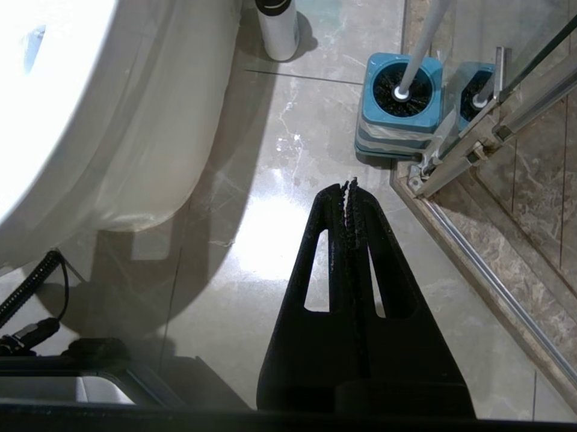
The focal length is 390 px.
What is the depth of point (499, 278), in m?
0.593
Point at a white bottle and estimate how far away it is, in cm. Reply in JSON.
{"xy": [278, 27], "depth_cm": 60.4}
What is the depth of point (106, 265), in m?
0.657
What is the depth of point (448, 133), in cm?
47.4
